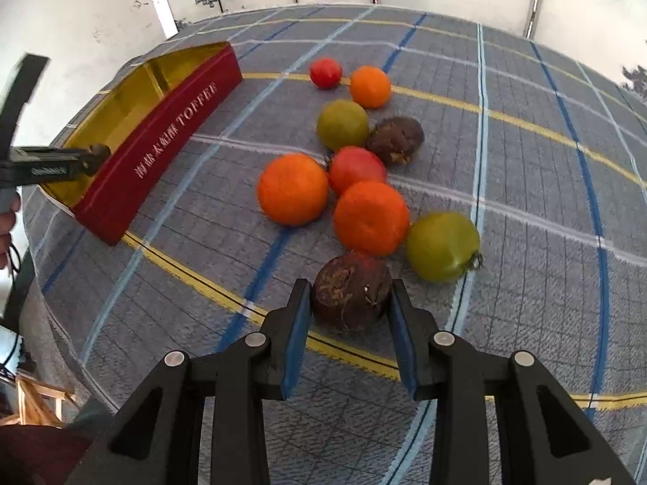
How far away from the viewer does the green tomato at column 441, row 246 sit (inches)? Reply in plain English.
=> I'd say 4.5 inches.
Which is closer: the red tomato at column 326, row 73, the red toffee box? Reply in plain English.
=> The closer one is the red toffee box.
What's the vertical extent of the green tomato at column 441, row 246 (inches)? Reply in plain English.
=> It's 1.2 inches tall.
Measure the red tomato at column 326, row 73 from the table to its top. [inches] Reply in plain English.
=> It stands 1.0 inches high.
